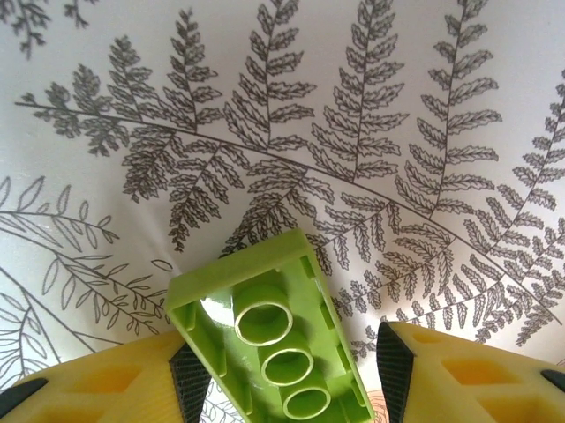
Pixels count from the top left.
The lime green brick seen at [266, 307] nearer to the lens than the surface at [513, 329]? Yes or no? yes
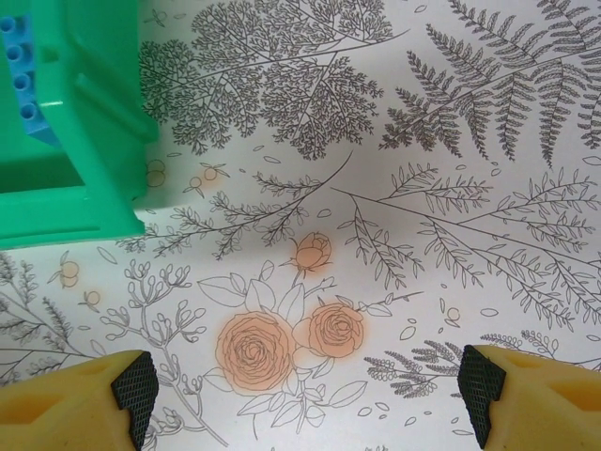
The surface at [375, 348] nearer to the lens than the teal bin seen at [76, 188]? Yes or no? no
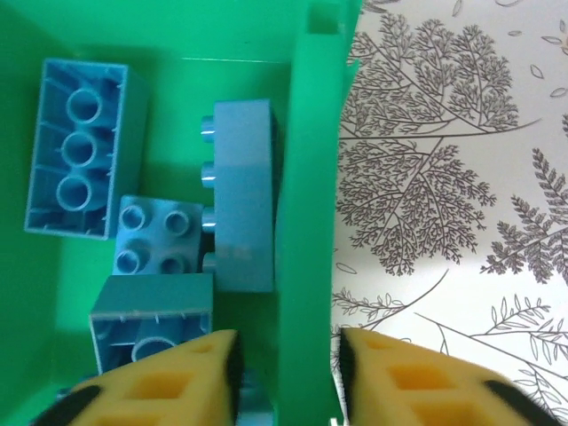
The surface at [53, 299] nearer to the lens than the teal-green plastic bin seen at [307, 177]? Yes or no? no
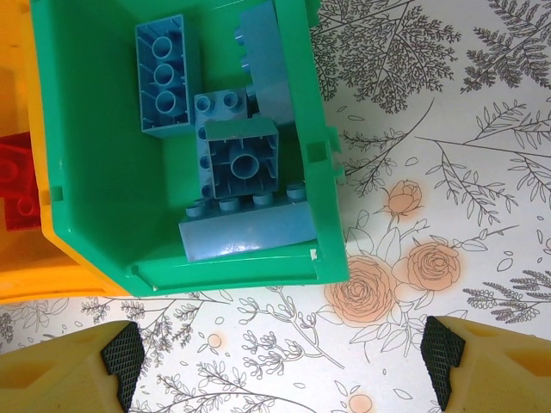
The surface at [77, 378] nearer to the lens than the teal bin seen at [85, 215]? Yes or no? yes
